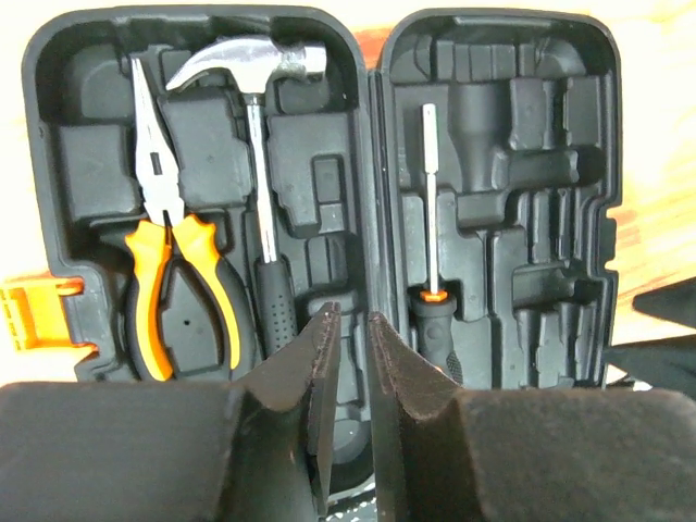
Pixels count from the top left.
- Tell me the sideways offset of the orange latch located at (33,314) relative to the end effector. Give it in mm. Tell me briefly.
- Estimate: 157 millimetres to the left.
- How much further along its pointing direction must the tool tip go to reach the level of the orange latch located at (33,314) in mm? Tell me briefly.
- Approximately 27 millimetres.
